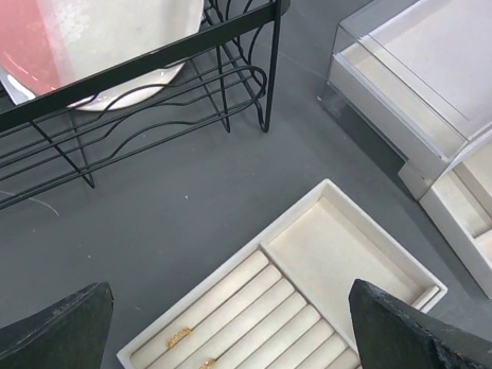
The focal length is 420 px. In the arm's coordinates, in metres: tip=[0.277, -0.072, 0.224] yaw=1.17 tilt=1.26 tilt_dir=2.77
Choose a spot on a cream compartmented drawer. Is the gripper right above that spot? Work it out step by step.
Cream compartmented drawer: pixel (240, 366)
Where the gripper would land: (254, 356)
Gap right in the image ≈ -0.012 m
Gap up in the image ≈ -0.007 m
Image right, in the arm's axes = (cos(yaw), sin(yaw)) = (cos(1.17), sin(1.17)) = (0.390, 0.921)
Image up, in the arm's axes = (-sin(yaw), cos(yaw)) = (-0.921, 0.390)
Move = gap right * image right + gap up * image up = -0.012 * (0.390, 0.921) + (-0.007) * (-0.921, 0.390) = (0.002, -0.014) m
Target = tip + move = (0.277, -0.072) + (0.002, -0.014) = (0.279, -0.086) m
Length of the move = sqrt(0.002^2 + (-0.014)^2) = 0.014 m
Lined up (within 0.02 m)? 0.014 < 0.02, so yes
